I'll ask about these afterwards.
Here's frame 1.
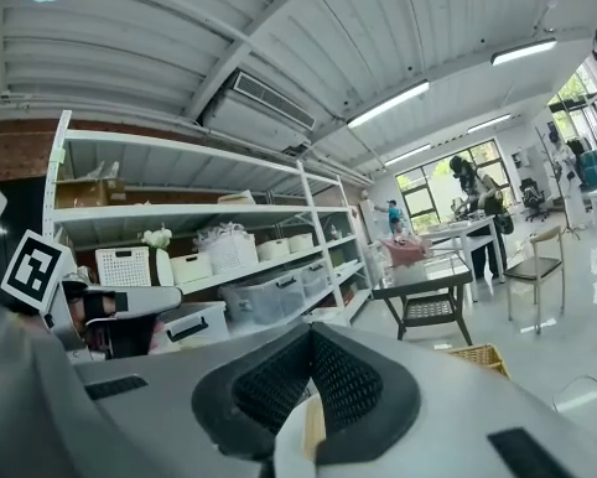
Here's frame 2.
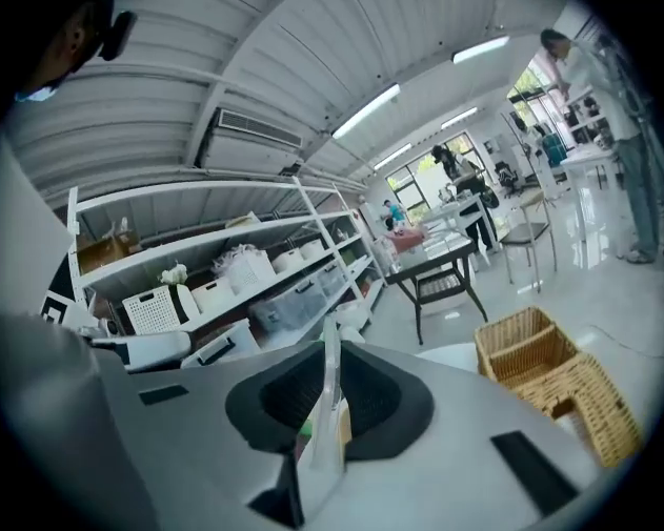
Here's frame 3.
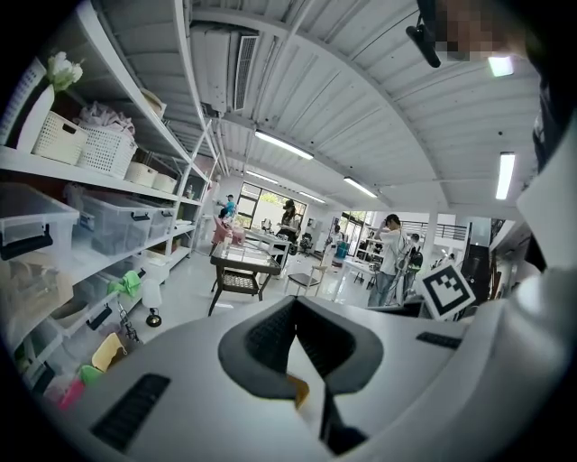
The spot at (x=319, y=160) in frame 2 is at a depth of 3.05 m.
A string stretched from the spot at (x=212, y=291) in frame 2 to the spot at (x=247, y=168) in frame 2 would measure 1.85 m.
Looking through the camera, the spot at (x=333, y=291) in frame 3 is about 2.69 m away.
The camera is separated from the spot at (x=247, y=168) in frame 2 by 1.83 m.
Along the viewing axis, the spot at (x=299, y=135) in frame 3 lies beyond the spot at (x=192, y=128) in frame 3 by 1.25 m.
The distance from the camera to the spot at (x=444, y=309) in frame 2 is 1.29 m.
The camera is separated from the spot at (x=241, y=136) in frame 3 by 2.85 m.
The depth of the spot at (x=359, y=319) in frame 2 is 1.49 m.
